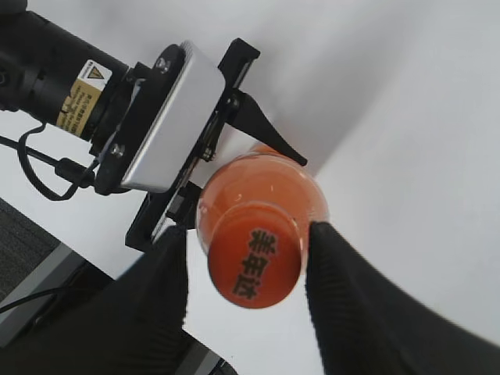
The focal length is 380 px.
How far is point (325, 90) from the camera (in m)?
0.34
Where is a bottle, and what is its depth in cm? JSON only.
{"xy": [259, 203], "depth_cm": 12.0}
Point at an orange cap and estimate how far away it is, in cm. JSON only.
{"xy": [254, 253], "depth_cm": 11.3}
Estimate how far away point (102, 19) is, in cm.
34.5
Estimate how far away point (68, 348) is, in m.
0.06
